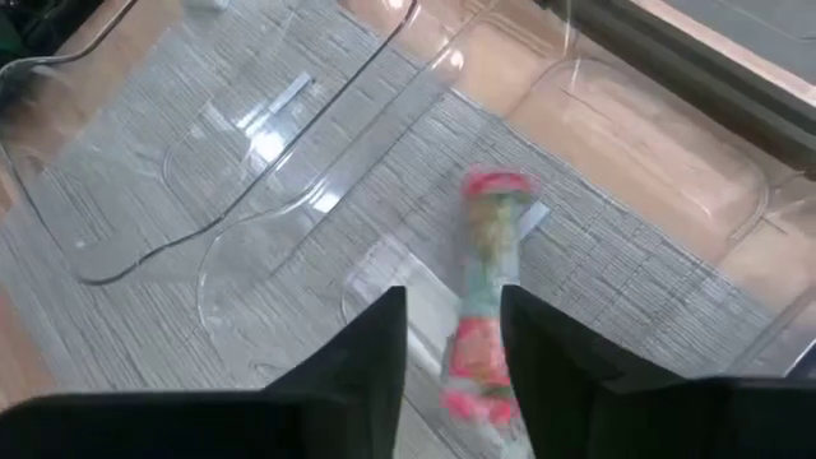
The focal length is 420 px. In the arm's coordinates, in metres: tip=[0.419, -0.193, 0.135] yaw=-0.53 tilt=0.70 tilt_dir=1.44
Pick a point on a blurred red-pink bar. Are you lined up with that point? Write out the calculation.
Blurred red-pink bar: pixel (482, 306)
Where the gripper would land if lowered straight down: (507, 327)
Error right in the picture ≈ -0.012 m
Error up in the picture ≈ 0.011 m
Picture right, in the arm's axes = (cos(yaw), sin(yaw)) = (cos(-0.53), sin(-0.53)) = (0.863, -0.506)
Picture up, in the arm's axes = (-sin(yaw), cos(yaw)) = (0.506, 0.863)
Move = error right × picture right + error up × picture up = -0.012 × (0.863, -0.506) + 0.011 × (0.506, 0.863) = (-0.005, 0.016) m
New position = tip + move = (0.419, -0.193) + (-0.005, 0.016) = (0.414, -0.177) m
Length of the move = √((-0.005)² + 0.016²) = 0.017 m
Lined up (within 0.02 m)? 0.017 < 0.02, so yes
